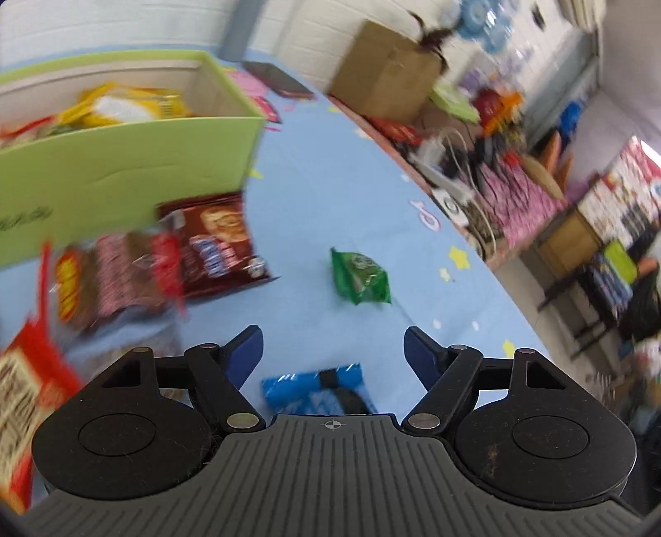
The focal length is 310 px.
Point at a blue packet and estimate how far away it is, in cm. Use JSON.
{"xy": [329, 392], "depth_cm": 16.8}
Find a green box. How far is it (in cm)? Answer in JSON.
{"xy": [81, 185], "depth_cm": 13.5}
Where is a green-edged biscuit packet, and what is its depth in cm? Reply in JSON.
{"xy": [361, 280], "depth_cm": 23.1}
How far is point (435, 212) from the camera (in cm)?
42.3
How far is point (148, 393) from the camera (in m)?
0.06
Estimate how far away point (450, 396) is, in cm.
6.9
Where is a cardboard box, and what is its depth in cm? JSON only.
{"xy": [386, 79], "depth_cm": 70.5}
